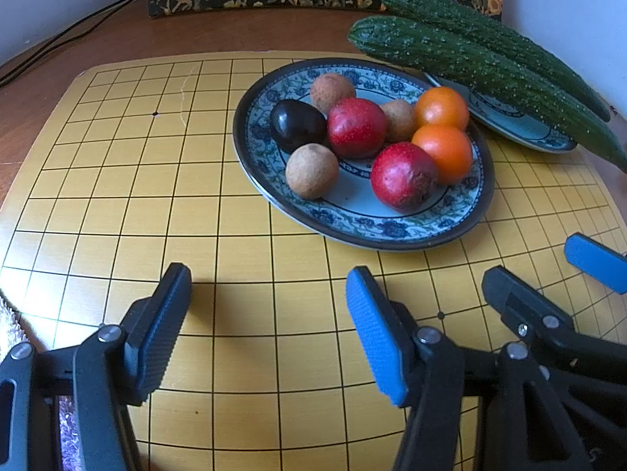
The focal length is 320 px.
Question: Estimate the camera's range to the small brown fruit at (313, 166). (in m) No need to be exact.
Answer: Around 0.13 m.

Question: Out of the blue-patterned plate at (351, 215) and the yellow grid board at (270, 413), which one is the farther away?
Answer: The blue-patterned plate.

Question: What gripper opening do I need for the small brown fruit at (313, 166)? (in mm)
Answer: Around 22 mm.

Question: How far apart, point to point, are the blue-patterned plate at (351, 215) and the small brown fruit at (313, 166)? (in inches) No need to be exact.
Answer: Around 1 in.

